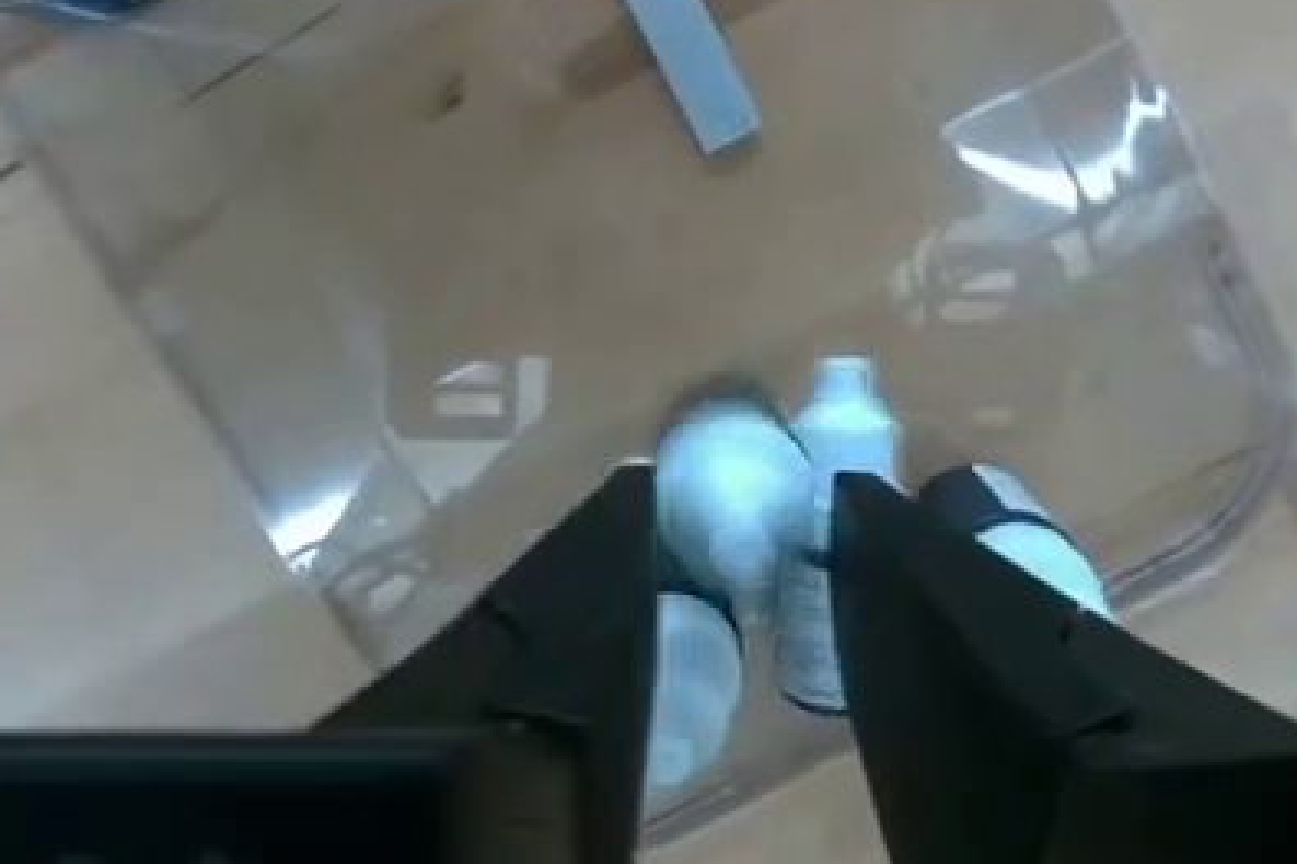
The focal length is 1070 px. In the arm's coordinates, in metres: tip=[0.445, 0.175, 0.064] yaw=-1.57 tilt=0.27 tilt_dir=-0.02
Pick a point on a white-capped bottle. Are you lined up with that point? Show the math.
White-capped bottle: pixel (848, 432)
Spot straight below the gripper: (756, 505)
Offset right in the image ≈ 0.015 m
Offset up in the image ≈ 0.002 m
Image right, in the arm's axes = (cos(yaw), sin(yaw)) = (cos(-1.57), sin(-1.57)) = (0.001, -1.000)
Image up, in the arm's axes = (-sin(yaw), cos(yaw)) = (1.000, 0.001)
Move = offset right · image right + offset up · image up = 0.015 · (0.001, -1.000) + 0.002 · (1.000, 0.001) = (0.002, -0.015) m
Target = tip + move = (0.445, 0.175) + (0.002, -0.015) = (0.447, 0.160) m
Length of the move = √(0.002² + (-0.015)²) = 0.015 m
Lined up (within 0.02 m)? 0.015 < 0.02, so yes
